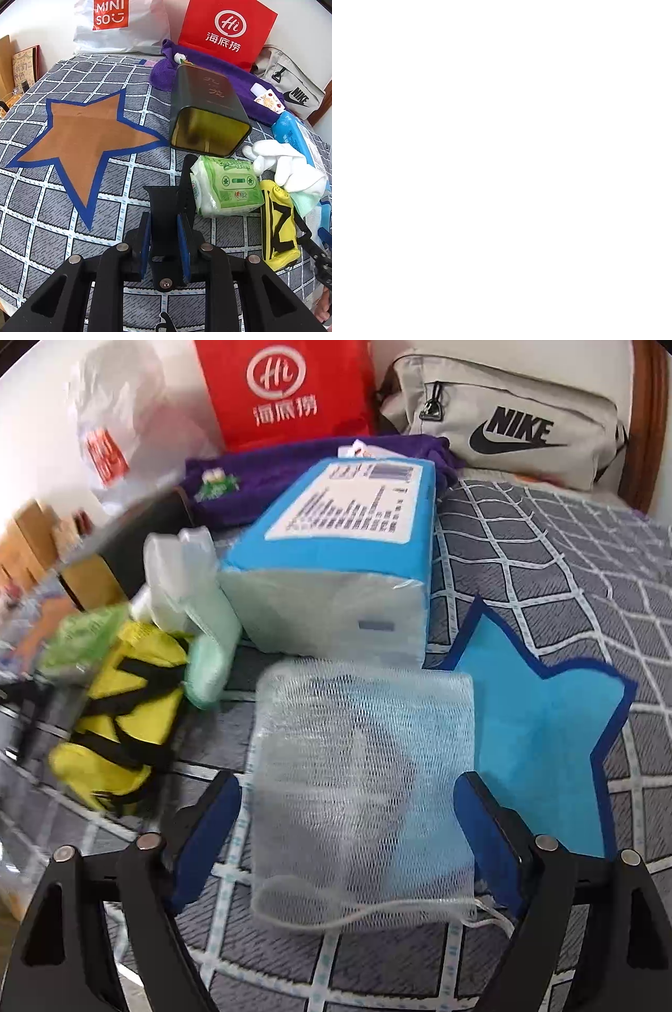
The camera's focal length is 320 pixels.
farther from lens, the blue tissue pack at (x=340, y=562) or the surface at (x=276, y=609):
the surface at (x=276, y=609)
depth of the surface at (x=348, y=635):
14.1 cm
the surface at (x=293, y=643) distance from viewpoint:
15.6 cm
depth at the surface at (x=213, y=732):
14.1 cm
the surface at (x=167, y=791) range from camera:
12.7 cm
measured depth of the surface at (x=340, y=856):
10.3 cm
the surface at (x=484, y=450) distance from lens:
31.2 cm
